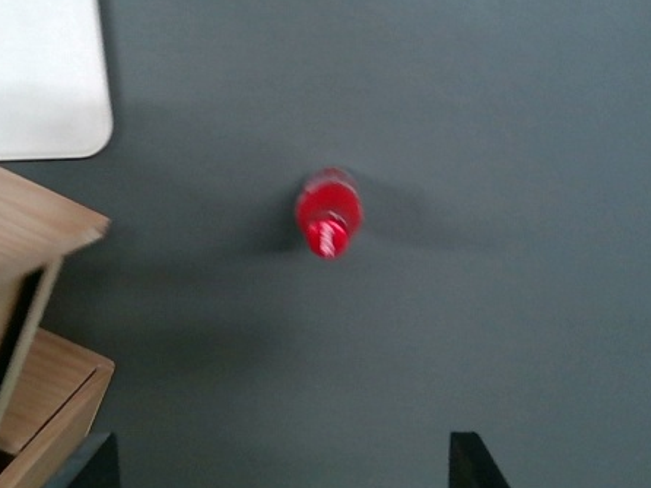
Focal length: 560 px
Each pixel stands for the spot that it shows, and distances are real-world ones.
line length the spot at <356, 484> to the spot at <28, 145> = 516 millimetres
the spot at <282, 440> to the spot at <189, 247> straight line = 248 millimetres
farther from lens, the spot at <28, 145> or the spot at <282, 440> = the spot at <282, 440>
range to the spot at <189, 247> = 581 millimetres
the spot at <224, 208> distance from lens = 570 millimetres
depth of the spot at <88, 309> = 601 millimetres
